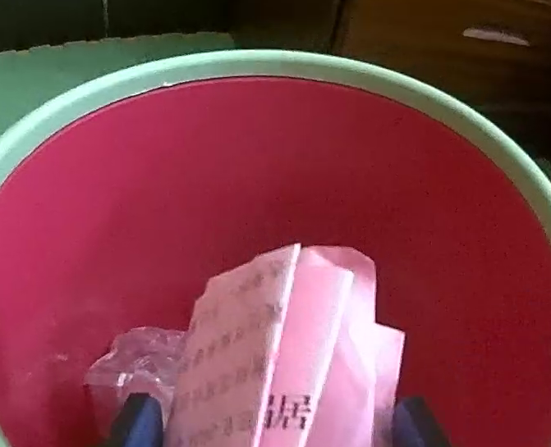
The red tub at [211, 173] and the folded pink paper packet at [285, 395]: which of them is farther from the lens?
the red tub

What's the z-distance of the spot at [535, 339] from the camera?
18.9 centimetres

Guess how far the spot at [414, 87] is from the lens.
23.8 centimetres

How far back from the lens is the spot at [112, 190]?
24.5 centimetres

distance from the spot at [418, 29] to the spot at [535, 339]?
37.8 centimetres

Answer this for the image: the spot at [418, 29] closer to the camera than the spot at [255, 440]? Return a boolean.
false

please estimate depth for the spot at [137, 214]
26.8 centimetres

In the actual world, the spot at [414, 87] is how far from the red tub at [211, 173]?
11.7 centimetres

